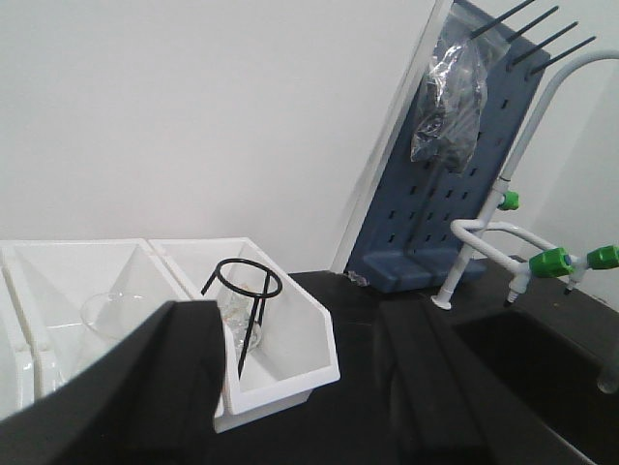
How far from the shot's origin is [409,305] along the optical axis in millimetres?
110

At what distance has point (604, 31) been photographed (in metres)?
1.131

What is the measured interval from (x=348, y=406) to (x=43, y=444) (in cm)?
58.1

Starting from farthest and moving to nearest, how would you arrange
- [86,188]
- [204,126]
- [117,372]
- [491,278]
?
[491,278] → [204,126] → [86,188] → [117,372]

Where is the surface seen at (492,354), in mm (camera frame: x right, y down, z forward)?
(403, 280, 952)

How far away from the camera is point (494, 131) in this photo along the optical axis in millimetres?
1016

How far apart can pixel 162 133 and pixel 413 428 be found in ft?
1.868

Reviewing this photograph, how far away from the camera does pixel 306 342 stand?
57.1cm

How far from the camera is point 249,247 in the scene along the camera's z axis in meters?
0.664

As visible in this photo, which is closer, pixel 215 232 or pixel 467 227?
pixel 215 232

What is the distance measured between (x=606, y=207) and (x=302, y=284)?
3.046ft

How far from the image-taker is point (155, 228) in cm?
65.8

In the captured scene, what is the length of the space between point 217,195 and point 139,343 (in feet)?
1.993

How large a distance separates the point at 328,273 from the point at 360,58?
0.407m

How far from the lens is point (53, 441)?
66 mm

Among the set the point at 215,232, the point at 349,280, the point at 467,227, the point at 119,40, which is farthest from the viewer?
the point at 349,280

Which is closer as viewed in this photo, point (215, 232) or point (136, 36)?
point (136, 36)

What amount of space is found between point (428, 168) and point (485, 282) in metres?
0.405

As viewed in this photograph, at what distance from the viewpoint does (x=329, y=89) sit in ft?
2.401

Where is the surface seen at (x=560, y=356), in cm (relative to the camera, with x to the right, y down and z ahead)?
(56.4, 29.9, 99.7)

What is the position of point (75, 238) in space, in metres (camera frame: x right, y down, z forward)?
(-0.264, 0.031, 0.595)

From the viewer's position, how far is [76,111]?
52.9 cm
